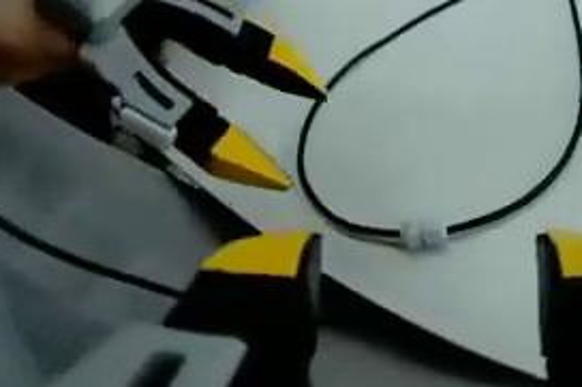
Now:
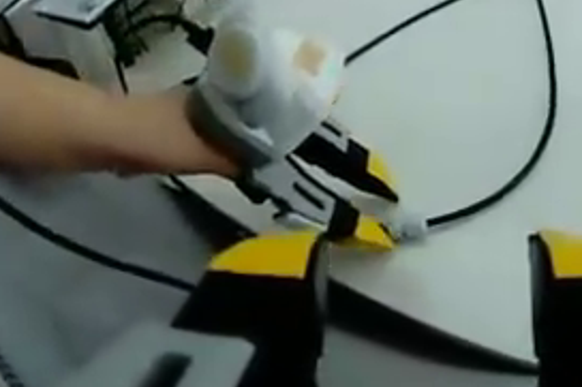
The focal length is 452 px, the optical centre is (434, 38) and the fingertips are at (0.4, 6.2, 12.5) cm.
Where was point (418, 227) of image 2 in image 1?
[437, 234]
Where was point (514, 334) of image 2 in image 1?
[533, 348]
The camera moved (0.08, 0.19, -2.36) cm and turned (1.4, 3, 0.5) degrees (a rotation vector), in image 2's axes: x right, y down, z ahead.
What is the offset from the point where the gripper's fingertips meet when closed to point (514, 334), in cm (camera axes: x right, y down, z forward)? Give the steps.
Match in image 1: (533, 348)
Lens distortion: too large to triangulate
Estimated depth ≈ 24.8 cm
Right of the camera ≈ 5.3 cm
Down from the camera ≈ 19.6 cm
From the fingertips = (right, down, depth) - fingertips = (5.3, 19.6, 24.8) - (0.4, 6.2, 12.5) = (4.9, 13.4, 12.3) cm
If I closed now, would that point be between the fingertips? no
